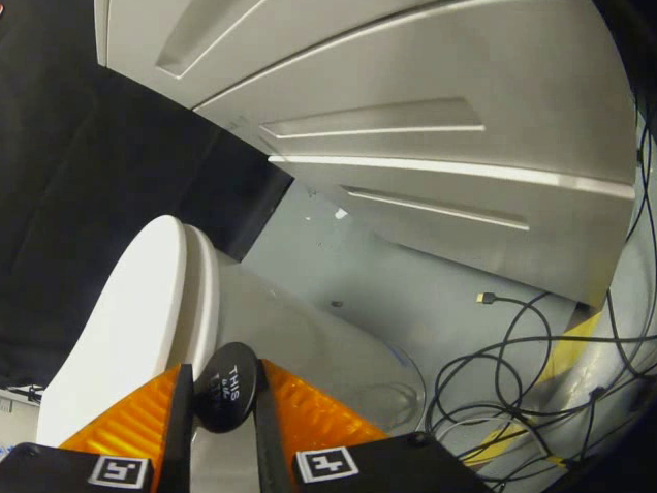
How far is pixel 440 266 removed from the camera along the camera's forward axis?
1.445 feet

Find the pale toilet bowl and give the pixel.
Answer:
(302, 342)

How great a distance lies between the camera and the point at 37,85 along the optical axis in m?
0.493

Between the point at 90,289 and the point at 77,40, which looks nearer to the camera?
the point at 77,40

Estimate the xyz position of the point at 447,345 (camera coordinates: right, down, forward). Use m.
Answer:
(0.157, 0.137, 0.390)

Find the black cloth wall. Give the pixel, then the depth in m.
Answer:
(12,208), 0.583 m

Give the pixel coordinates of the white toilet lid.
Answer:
(126, 332)

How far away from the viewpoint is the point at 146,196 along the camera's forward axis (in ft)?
2.723

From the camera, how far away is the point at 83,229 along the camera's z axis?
750 mm

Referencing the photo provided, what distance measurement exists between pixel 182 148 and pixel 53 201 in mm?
400

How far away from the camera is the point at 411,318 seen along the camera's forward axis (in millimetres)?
442

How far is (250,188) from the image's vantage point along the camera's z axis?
1.033m

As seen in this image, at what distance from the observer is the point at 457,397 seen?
0.331m

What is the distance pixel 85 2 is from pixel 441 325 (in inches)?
42.13

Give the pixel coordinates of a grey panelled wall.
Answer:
[374, 53]

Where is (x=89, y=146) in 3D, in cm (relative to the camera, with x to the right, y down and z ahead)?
(-58.5, -29.7, 66.0)

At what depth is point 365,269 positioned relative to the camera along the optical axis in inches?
20.74

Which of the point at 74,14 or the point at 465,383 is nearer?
the point at 465,383

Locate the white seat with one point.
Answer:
[204,290]

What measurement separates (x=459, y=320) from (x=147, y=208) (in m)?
0.844

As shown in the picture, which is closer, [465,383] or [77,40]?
[465,383]

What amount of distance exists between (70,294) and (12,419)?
26.47 inches

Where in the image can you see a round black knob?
[229,378]
